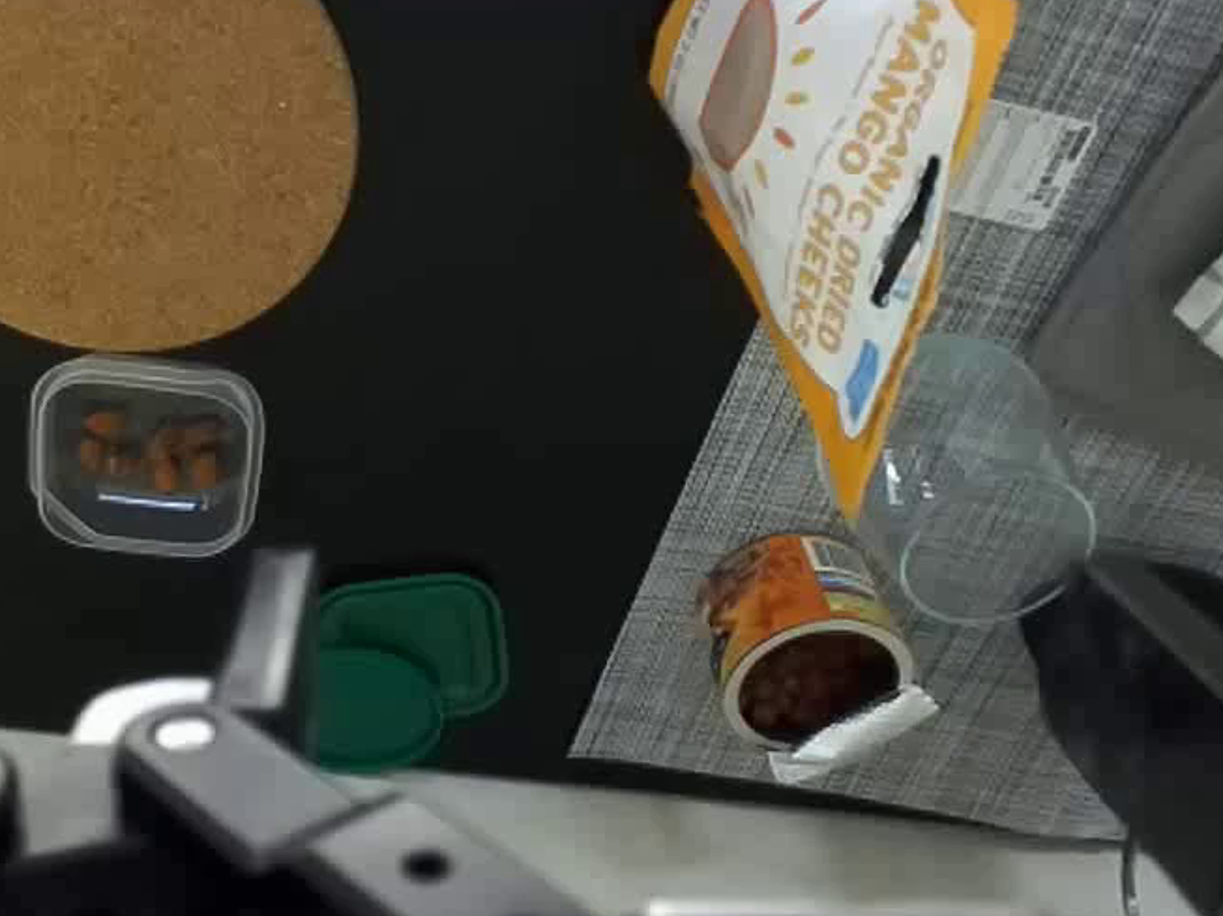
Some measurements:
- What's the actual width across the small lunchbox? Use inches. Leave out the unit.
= 3.9
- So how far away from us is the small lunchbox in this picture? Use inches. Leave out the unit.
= 23.4
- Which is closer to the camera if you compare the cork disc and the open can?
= cork disc
